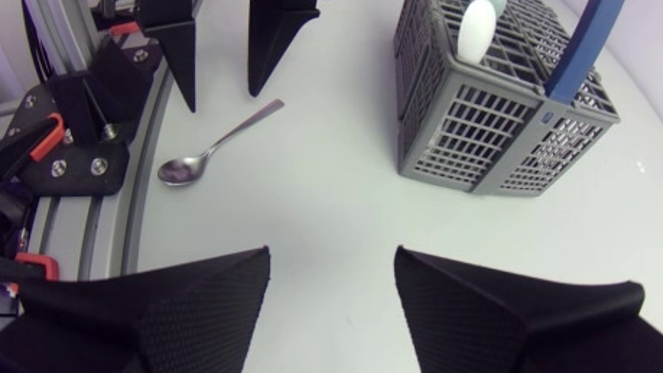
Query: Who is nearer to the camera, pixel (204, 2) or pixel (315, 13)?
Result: pixel (315, 13)
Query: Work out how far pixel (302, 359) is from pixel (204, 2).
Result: 44.7 cm
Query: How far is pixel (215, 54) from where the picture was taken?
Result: 32.3 cm
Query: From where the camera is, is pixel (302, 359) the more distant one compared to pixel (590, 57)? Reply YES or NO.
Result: YES
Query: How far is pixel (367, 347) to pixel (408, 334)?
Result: 2.9 cm
